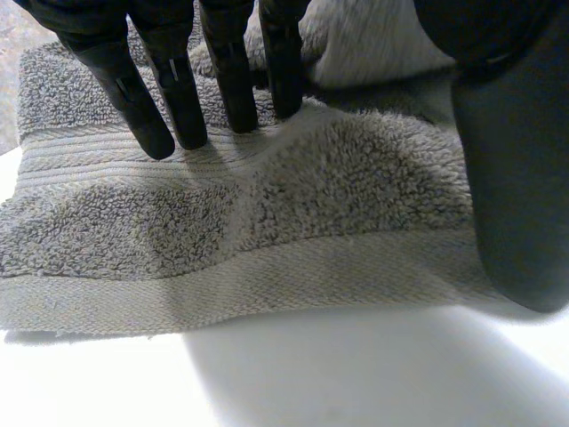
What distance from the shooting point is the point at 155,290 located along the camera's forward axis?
134 millimetres

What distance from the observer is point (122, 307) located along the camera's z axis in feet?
0.443
